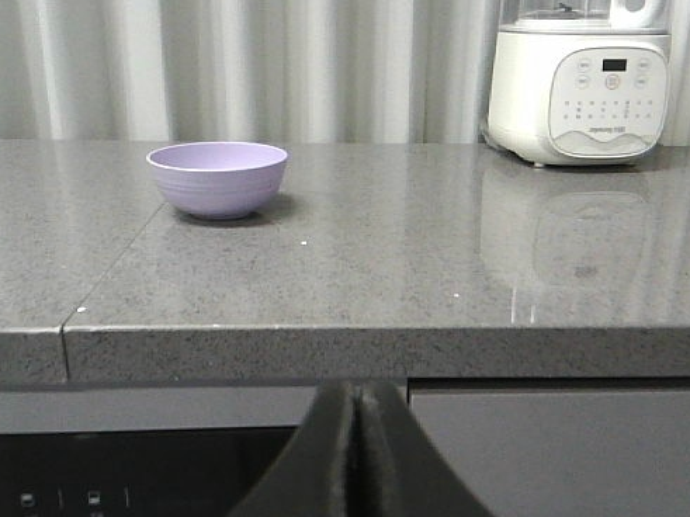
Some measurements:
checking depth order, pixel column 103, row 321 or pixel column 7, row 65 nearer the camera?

Checking pixel column 103, row 321 against pixel column 7, row 65, the one with less depth is pixel column 103, row 321.

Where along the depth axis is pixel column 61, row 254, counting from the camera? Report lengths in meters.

Pixel column 61, row 254 lies at roughly 0.582 m from the camera.

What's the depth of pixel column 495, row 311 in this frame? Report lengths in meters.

Seen from the camera, pixel column 495, row 311 lies at a depth of 0.482 m.

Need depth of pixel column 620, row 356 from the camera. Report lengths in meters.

In camera coordinates, pixel column 620, row 356 has a depth of 0.472 m.

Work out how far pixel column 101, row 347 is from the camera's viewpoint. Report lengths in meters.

The distance between the lens and pixel column 101, row 347 is 0.456 m.

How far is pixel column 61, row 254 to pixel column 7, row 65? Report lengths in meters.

The straight-line distance between pixel column 61, row 254 and pixel column 7, row 65 is 0.613 m.

